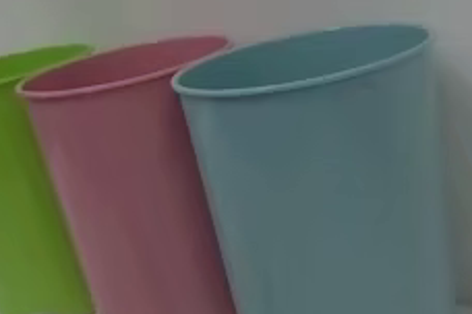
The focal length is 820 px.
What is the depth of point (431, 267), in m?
0.511
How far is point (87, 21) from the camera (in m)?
0.749
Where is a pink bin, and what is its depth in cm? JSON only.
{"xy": [119, 149], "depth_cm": 55.4}
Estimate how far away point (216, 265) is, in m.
0.606
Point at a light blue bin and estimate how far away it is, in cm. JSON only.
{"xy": [326, 191], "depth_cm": 46.1}
